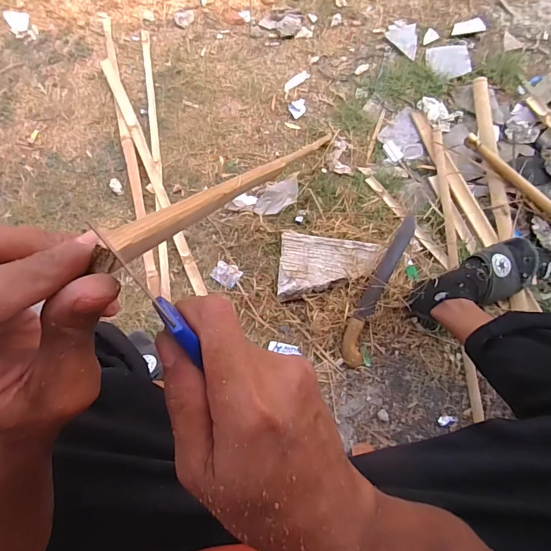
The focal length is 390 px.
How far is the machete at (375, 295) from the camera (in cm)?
75.4
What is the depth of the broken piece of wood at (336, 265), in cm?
80.9
